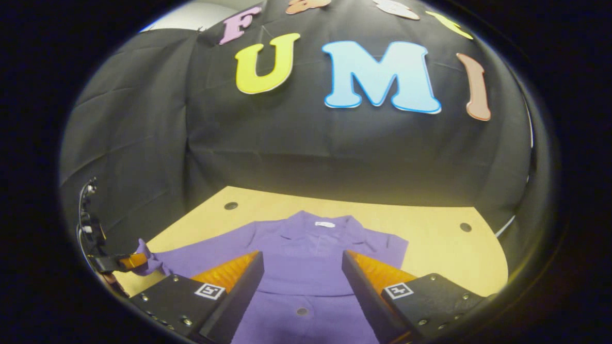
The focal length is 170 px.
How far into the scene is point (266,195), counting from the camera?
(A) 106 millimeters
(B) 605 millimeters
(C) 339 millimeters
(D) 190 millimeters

(B) 605 millimeters

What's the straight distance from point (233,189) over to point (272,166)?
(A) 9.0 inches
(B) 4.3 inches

(A) 9.0 inches

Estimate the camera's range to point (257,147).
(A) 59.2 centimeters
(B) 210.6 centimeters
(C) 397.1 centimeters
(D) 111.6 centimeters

(A) 59.2 centimeters

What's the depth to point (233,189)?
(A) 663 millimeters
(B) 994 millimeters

(A) 663 millimeters

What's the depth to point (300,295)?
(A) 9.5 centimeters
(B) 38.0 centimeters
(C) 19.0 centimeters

(C) 19.0 centimeters

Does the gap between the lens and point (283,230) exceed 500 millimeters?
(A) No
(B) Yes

(A) No

